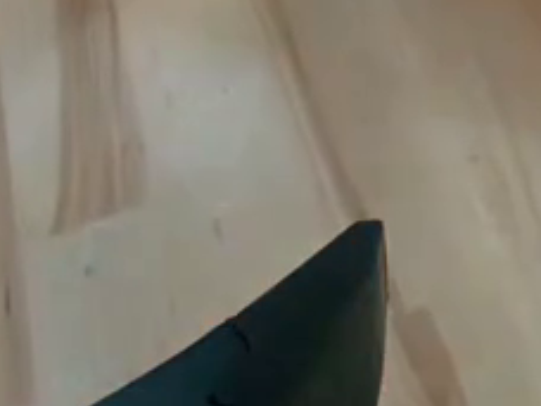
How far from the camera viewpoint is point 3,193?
272 mm

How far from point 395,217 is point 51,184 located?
4.39 inches

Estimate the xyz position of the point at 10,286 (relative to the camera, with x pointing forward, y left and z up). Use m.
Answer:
(0.258, 0.074, -0.024)

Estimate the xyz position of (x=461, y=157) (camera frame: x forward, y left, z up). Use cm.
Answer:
(23.7, -6.0, 1.4)

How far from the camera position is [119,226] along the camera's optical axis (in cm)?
25.7

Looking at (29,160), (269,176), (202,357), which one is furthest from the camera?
(29,160)

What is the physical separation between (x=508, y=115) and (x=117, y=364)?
5.41 inches

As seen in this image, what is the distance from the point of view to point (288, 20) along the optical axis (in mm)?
276

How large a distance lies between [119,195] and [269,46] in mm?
70

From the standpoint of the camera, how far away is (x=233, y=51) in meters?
0.275

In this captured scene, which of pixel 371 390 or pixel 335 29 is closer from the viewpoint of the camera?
pixel 371 390

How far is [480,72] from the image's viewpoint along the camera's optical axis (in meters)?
0.248

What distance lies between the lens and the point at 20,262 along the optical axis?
10.24 inches

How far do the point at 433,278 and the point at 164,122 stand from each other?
0.345 ft

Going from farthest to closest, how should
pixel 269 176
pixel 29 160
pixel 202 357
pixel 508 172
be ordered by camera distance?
pixel 29 160
pixel 269 176
pixel 508 172
pixel 202 357

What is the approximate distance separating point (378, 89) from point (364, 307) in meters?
0.177

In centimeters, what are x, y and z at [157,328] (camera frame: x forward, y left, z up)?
(23.9, 3.0, -3.5)

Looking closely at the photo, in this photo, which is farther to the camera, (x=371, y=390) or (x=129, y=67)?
(x=129, y=67)

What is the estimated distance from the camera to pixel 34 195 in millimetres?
270

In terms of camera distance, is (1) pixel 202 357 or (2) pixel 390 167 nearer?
(1) pixel 202 357

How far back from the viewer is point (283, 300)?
84mm

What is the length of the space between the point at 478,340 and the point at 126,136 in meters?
0.133

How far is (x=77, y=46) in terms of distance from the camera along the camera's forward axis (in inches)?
11.50
